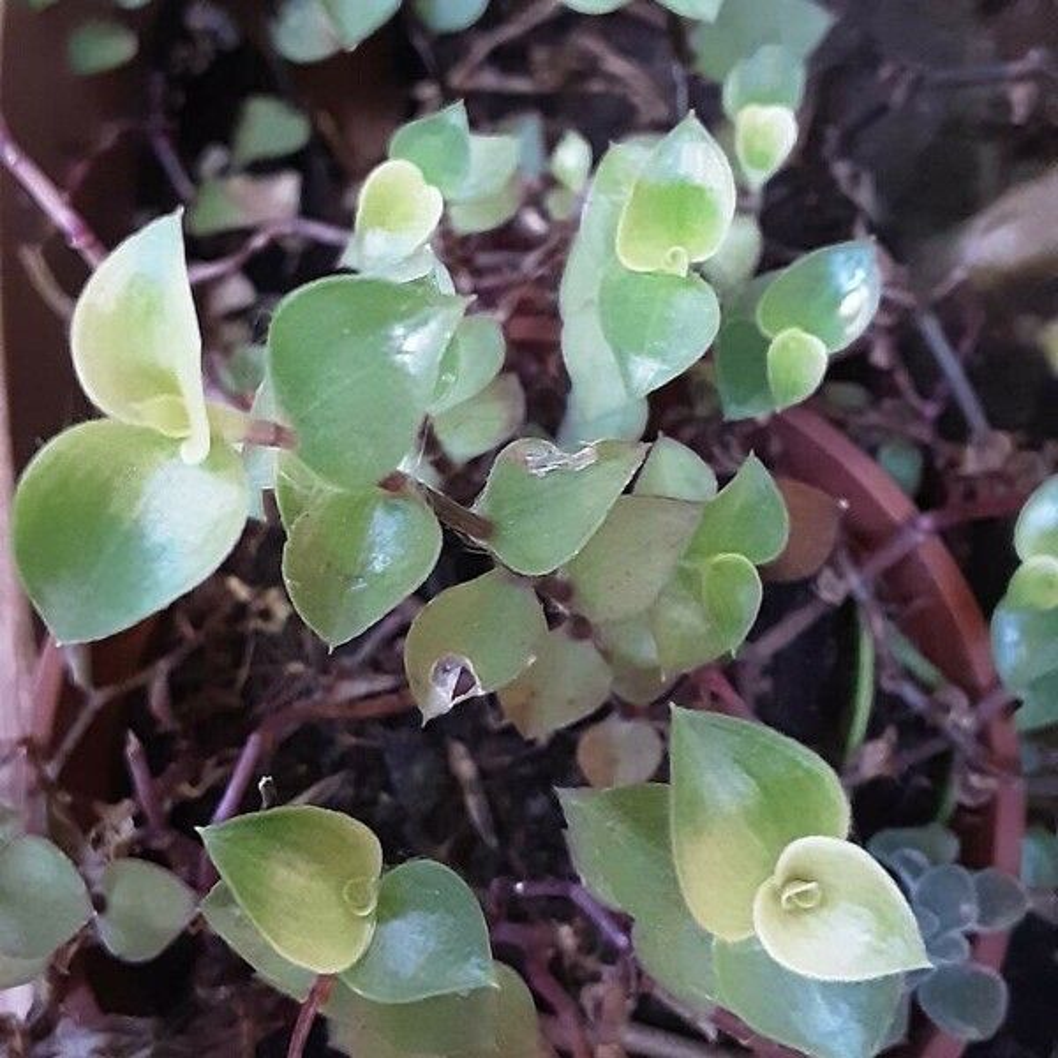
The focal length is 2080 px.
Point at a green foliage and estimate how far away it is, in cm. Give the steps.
Pixel: (302, 880)
Edge pixels: (233, 819), (369, 942)
Size in pixels = √((369 − 233)² + (942 − 819)²) = 183 px
Actual size ≈ 1.8 cm
Depth = focal length × actual size ÷ size in pixels = 2080 × 1.8 ÷ 183 = 20.5 cm
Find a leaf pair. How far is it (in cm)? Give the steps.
Pixel: (129, 461)
Edge pixels: (101, 637), (164, 217)
Size in pixels = √((164 − 101)² + (637 − 217)²) = 425 px
Actual size ≈ 4.0 cm
Depth = focal length × actual size ÷ size in pixels = 2080 × 4.0 ÷ 425 = 19.6 cm
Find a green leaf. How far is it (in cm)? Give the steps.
Pixel: (143, 337)
Edge pixels: (129, 237), (189, 461)
Size in pixels = √((189 − 129)² + (461 − 237)²) = 232 px
Actual size ≈ 2.2 cm
Depth = focal length × actual size ÷ size in pixels = 2080 × 2.2 ÷ 232 = 19.7 cm
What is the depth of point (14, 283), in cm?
29.8
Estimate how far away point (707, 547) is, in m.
0.237
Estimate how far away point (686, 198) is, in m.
0.226
